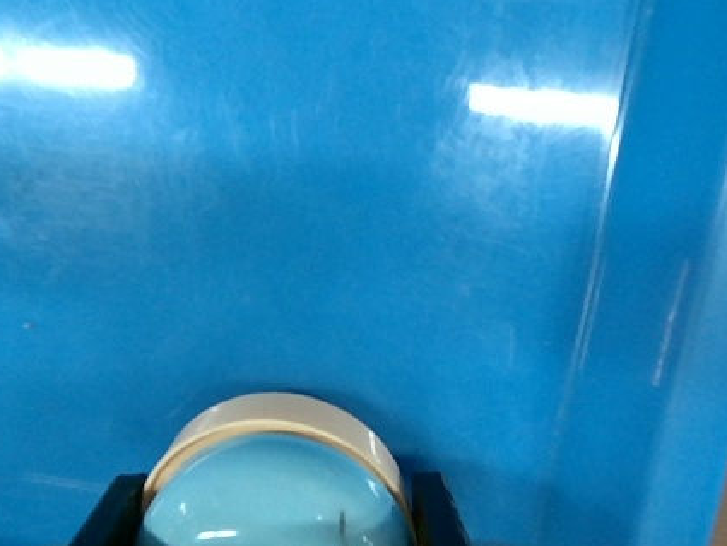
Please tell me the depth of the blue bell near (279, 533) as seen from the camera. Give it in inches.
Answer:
4.7 inches
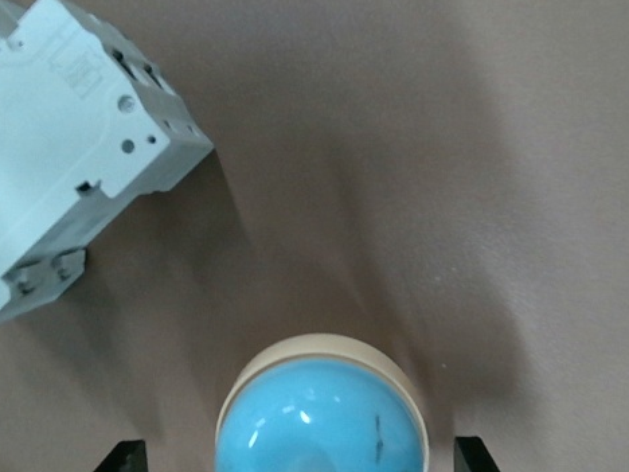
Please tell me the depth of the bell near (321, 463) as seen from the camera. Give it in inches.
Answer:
4.9 inches
